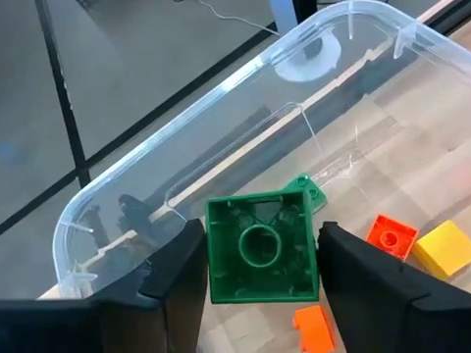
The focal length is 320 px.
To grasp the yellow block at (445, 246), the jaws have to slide right.
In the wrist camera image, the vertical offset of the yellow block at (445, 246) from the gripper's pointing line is 6.7 cm down.
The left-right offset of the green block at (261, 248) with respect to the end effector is 0.2 cm to the left.
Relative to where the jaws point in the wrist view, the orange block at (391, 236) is 7.1 cm down.
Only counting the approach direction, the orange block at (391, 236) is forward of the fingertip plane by 12.2 cm.
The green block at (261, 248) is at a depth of 9.9 cm.
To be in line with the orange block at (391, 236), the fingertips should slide 11.1 cm to the right.
